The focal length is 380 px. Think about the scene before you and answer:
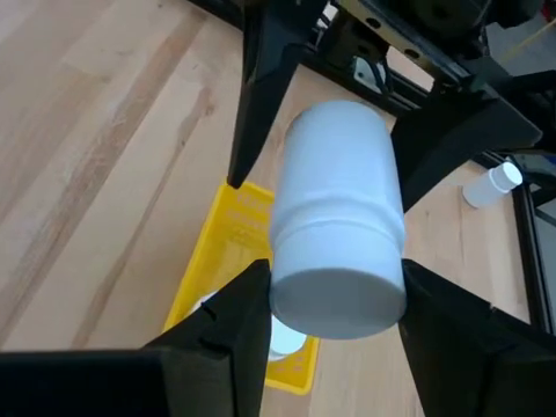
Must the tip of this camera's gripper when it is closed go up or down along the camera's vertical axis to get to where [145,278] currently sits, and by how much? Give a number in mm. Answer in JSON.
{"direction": "down", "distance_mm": 39}

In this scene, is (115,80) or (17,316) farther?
(115,80)

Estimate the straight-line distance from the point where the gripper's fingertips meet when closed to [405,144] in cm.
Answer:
8.0

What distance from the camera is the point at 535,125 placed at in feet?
0.437

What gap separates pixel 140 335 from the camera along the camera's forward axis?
0.295 m

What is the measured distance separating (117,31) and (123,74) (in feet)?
0.197

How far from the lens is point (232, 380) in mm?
63

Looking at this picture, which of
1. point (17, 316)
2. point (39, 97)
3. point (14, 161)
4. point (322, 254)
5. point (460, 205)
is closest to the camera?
point (322, 254)

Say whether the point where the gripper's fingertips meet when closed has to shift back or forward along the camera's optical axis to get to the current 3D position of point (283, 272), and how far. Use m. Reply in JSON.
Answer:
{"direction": "back", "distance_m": 0.020}

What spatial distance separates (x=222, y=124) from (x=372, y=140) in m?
0.323

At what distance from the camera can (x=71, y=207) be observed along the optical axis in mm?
316

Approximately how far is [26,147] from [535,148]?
365 millimetres

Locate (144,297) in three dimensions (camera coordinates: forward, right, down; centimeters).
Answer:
(30.8, -10.8, 7.2)

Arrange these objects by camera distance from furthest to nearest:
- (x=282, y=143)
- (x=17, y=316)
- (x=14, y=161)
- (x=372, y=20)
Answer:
(x=282, y=143) > (x=14, y=161) > (x=17, y=316) > (x=372, y=20)

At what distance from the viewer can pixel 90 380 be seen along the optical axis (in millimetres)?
36

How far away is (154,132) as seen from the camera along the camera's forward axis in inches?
14.93

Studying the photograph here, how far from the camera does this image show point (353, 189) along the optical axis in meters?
0.096

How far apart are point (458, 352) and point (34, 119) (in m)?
0.380

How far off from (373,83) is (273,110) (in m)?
0.454

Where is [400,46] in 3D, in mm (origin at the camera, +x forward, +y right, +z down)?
(145, 48, -63)

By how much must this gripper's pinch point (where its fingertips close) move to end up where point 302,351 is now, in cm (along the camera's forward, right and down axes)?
(18.1, 0.4, 9.2)

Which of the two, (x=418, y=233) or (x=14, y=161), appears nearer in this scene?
(x=14, y=161)

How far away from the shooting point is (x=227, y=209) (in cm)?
34.6

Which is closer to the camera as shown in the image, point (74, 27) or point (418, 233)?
point (74, 27)

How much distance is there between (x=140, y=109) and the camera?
0.384 meters

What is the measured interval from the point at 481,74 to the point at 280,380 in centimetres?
22.8

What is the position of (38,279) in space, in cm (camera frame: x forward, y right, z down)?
(28.5, -17.8, 5.3)
